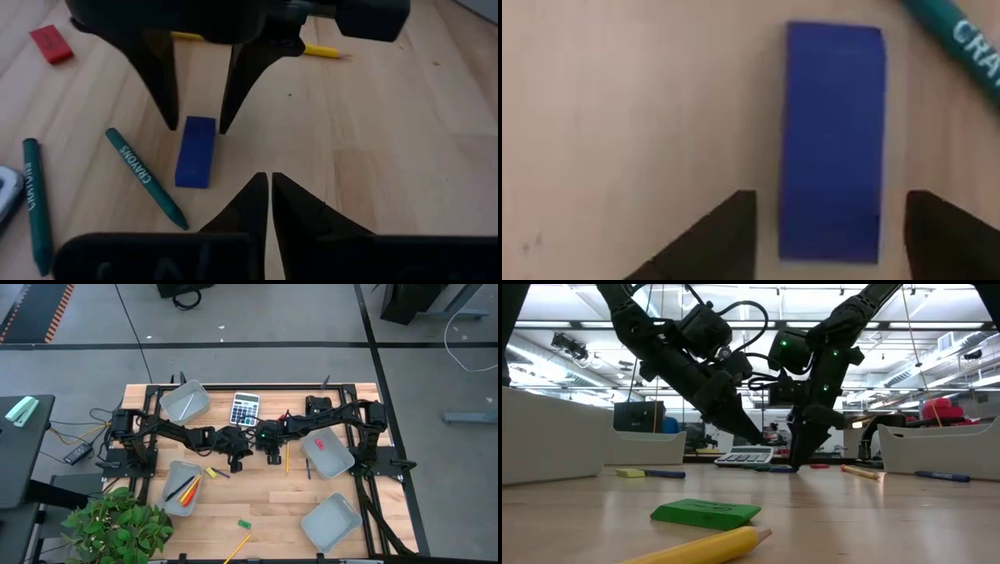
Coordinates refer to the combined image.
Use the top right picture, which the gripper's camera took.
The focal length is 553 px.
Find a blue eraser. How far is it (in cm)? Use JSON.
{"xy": [833, 138], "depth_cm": 11.1}
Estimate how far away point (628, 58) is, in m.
0.115
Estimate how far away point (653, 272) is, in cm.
7.0
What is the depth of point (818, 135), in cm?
11.1
